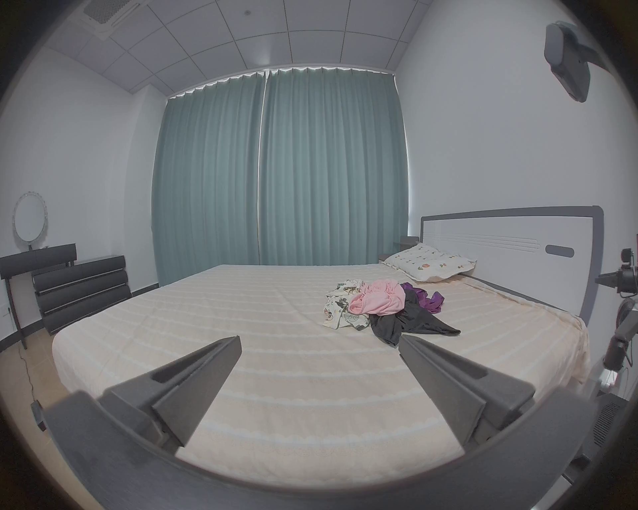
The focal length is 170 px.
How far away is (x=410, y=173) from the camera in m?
1.70

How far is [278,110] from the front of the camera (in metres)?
1.63

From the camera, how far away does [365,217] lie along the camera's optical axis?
1.84 metres

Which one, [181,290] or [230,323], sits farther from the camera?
[181,290]

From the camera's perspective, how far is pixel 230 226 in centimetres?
183.6

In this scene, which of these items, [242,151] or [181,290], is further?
[242,151]

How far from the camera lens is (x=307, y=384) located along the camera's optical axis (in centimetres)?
30.6

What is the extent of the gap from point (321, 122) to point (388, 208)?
4.122 feet

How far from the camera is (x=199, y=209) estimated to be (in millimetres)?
1797

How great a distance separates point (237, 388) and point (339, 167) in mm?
1958

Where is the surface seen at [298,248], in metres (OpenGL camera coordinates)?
(-0.215, 0.069, -1.881)

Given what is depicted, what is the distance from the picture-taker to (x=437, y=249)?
123.2cm

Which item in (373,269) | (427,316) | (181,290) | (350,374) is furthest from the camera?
(373,269)

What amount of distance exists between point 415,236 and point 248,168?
1983 mm

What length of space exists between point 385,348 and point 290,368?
25.2cm

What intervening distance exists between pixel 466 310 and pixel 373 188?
1579 millimetres

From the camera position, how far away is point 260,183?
5.774 ft

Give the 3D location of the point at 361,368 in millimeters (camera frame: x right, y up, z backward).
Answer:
(99, -264, -351)

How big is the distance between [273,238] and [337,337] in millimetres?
1545

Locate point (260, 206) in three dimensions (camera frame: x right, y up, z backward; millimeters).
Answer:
(-634, 525, -1792)

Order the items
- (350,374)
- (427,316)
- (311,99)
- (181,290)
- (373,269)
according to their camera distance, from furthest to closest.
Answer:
(311,99), (373,269), (181,290), (427,316), (350,374)

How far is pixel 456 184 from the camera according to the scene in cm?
102.7

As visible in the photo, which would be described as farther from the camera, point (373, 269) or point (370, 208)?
point (370, 208)
